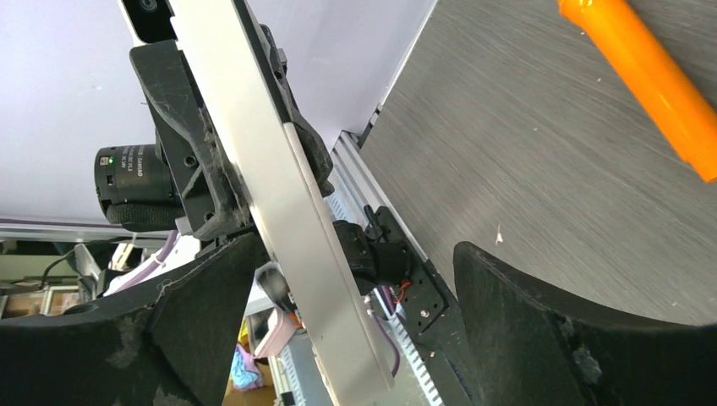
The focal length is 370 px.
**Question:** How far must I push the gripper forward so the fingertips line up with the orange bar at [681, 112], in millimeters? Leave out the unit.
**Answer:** 146

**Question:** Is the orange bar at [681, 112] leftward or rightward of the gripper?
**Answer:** right

